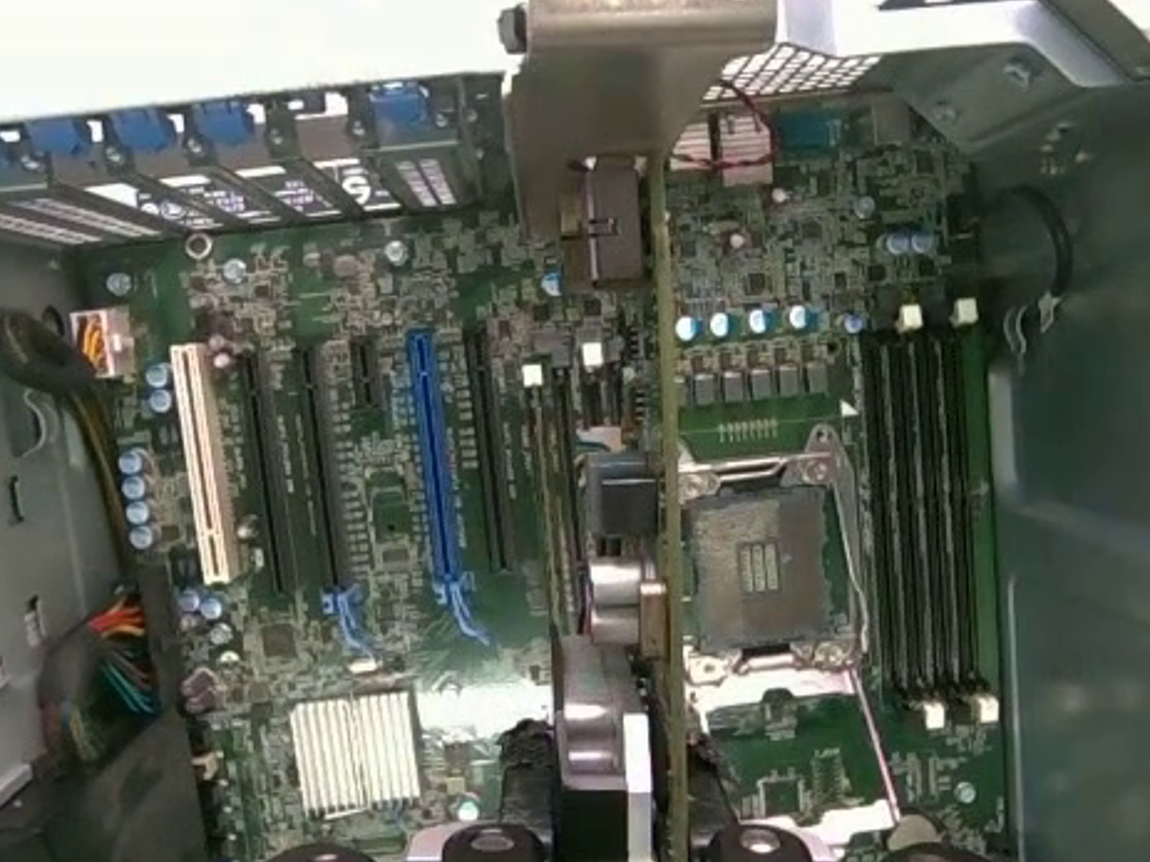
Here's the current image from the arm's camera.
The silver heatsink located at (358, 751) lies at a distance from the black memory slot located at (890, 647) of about 20.4 centimeters.
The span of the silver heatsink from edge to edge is 4.5 centimeters.
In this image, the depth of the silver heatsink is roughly 36.7 centimeters.
